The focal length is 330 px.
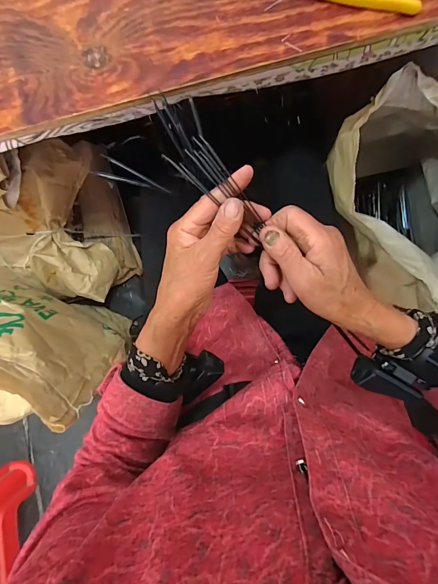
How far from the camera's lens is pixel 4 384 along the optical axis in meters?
0.474

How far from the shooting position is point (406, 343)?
11.94 inches

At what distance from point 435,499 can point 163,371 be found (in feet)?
0.782

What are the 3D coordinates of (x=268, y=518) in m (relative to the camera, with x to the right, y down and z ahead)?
(0.032, 0.143, 0.220)

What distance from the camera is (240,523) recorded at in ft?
0.728

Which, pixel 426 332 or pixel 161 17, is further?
pixel 161 17

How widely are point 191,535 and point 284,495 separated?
0.218ft

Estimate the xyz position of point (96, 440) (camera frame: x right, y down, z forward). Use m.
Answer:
(-0.123, 0.148, 0.343)

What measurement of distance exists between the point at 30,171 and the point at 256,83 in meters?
0.507

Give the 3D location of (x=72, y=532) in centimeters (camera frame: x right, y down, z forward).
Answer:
(-10.7, 17.6, 25.4)

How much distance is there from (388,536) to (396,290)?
23.14 inches

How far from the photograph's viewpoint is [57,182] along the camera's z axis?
0.733 m

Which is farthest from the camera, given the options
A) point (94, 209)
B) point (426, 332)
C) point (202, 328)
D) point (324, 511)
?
point (94, 209)

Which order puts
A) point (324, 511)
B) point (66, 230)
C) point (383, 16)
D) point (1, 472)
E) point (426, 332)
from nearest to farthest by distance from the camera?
point (324, 511) → point (426, 332) → point (383, 16) → point (66, 230) → point (1, 472)

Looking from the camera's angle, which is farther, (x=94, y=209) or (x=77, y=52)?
(x=94, y=209)

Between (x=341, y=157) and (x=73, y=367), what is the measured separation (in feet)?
1.998

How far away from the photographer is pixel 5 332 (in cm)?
58.6

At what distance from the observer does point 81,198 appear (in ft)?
3.072

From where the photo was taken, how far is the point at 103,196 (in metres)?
0.959

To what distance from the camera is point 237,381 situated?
414 millimetres

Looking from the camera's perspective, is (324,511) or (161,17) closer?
(324,511)

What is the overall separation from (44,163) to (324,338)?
0.676 metres

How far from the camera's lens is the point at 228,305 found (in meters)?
0.531
